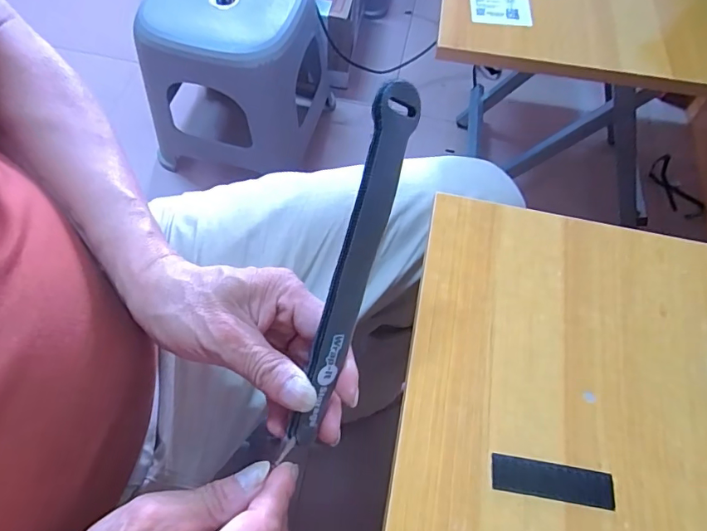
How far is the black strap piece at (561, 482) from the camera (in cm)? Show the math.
Edges: (491, 470), (613, 492)
Physical span ~ 7.1 cm
Apparent span = sqrt((613 - 491)**2 + (492 - 470)**2) = 124 px
Focal length ~ 470 px
Distance = focal length * physical span / apparent span = 470 * 7.1 / 124 = 26.9 cm
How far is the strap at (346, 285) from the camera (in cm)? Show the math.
Edges: (403, 81), (309, 441)
Physical span ~ 19.6 cm
Apparent span = sqrt((403 - 309)**2 + (441 - 81)**2) = 372 px
Distance = focal length * physical span / apparent span = 470 * 19.6 / 372 = 24.8 cm
